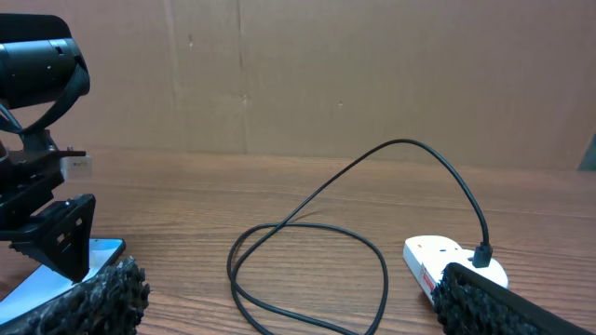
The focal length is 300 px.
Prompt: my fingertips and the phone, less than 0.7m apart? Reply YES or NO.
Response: YES

